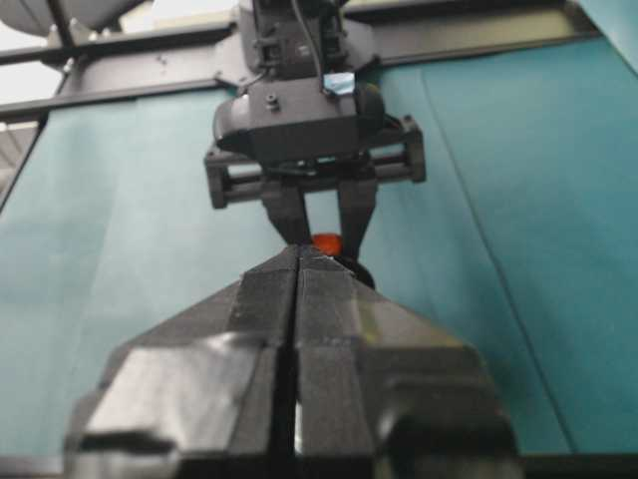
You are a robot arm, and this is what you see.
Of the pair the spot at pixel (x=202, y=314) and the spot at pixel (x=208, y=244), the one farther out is the spot at pixel (x=208, y=244).
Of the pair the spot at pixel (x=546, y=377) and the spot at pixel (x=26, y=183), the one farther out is the spot at pixel (x=26, y=183).
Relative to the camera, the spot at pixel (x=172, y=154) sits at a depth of 27.1 in.
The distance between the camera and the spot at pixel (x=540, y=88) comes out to 28.7 in.
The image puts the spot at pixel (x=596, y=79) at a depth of 28.9 in.
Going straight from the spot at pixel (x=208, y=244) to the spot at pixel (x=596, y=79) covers 19.7 in.
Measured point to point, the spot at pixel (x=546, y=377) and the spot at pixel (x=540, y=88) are 16.9 in apart.
